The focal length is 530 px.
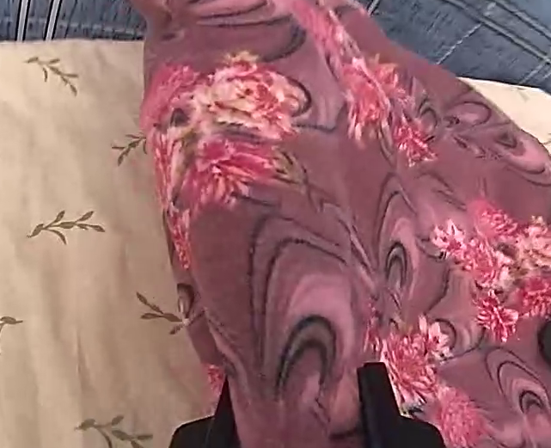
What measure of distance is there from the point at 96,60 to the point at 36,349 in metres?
0.116

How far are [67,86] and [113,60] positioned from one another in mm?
26

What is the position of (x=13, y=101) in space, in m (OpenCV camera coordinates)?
(-0.093, -0.044, 0.168)

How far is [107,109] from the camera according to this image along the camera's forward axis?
0.186 m

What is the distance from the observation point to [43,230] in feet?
0.503

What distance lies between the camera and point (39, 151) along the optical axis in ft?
0.540

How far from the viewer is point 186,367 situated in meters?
0.156

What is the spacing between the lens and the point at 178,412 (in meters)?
0.148

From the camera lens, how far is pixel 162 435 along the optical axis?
143 millimetres

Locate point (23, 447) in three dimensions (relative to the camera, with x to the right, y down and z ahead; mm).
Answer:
(-69, 59, 123)

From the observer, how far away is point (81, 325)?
0.146m

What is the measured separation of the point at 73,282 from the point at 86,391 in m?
0.033

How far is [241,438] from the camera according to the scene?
9.6 cm

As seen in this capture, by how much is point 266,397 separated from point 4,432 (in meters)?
0.080

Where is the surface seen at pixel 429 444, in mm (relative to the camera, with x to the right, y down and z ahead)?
(27, 40, 87)

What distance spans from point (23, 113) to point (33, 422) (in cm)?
10.4

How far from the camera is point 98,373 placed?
14.2 cm
